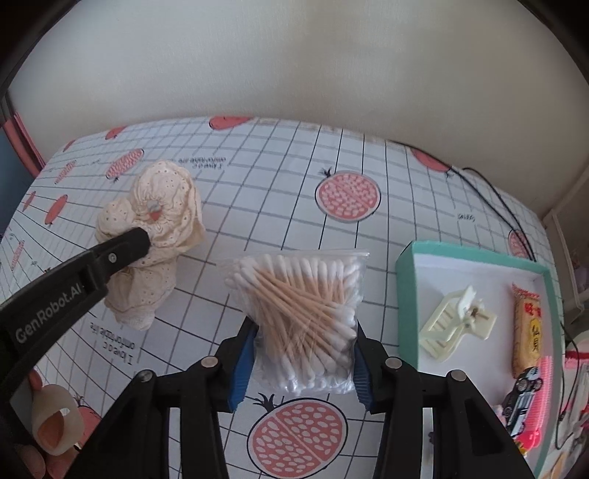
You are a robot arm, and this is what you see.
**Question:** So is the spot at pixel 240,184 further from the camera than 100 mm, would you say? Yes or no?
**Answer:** yes

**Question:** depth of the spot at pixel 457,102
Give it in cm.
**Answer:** 21.3 cm

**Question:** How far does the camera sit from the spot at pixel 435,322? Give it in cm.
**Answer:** 14.4 cm

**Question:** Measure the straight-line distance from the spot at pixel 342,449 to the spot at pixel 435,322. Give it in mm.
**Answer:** 114 mm

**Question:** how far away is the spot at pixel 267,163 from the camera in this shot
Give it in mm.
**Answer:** 228 mm

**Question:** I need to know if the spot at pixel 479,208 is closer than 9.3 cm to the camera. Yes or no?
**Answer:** no

